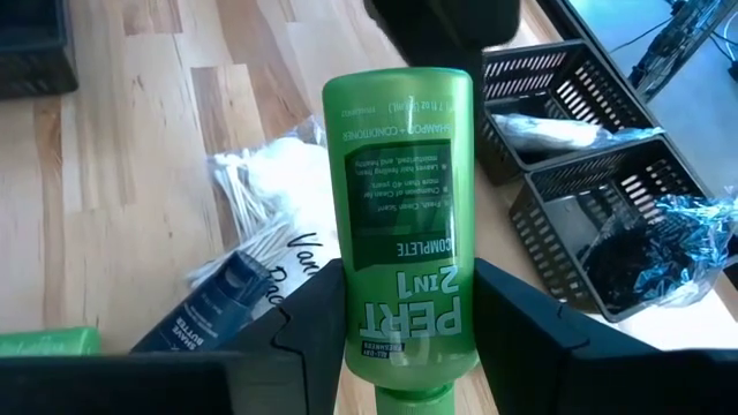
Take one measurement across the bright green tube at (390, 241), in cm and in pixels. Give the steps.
True size ≈ 3.1 cm
Opposite edges: (340, 242), (473, 240)
Size in pixels = √((473 − 340)² + (242 − 240)²) = 133 px
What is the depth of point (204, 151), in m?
0.27
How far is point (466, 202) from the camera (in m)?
0.09
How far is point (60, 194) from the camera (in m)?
0.23
